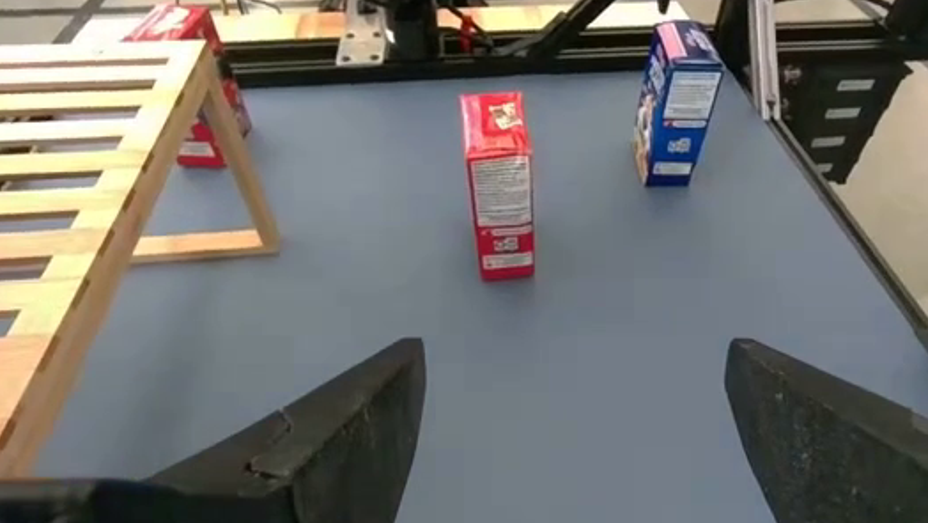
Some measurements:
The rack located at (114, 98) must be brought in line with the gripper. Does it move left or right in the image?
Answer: right
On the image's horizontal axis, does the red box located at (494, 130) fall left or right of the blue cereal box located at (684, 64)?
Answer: left
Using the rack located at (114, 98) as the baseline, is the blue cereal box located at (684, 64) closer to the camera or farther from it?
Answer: farther
